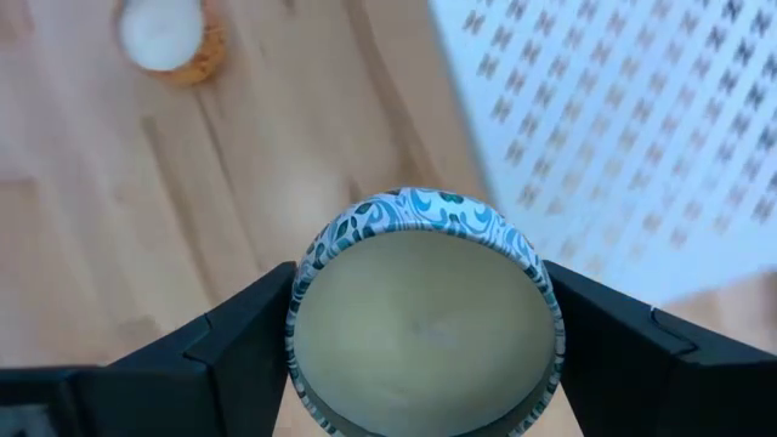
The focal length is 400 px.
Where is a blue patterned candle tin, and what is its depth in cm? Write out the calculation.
Position in the image: (423, 312)
Edge pixels: (288, 312), (560, 312)
Apparent size = 560 − 288 = 272 px
Actual size ≈ 5.5 cm
Distance from the camera = focal length × actual size ÷ apparent size = 400 × 5.5 ÷ 272 = 8.1 cm
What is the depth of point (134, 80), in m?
0.274
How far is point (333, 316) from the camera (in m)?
0.080
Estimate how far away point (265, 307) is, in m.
0.078
